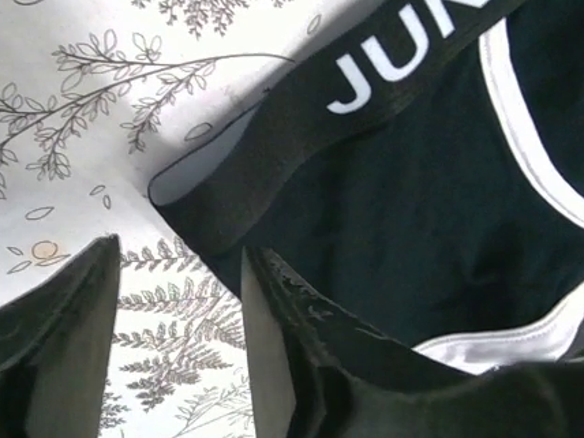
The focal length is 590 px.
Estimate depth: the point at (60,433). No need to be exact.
0.08 m.

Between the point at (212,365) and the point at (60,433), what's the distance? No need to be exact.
roughly 0.16 m

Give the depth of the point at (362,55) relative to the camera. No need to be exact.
Estimated at 0.16 m.

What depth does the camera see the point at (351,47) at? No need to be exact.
Estimated at 0.16 m.

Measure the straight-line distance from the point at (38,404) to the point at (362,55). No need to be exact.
Approximately 0.13 m.

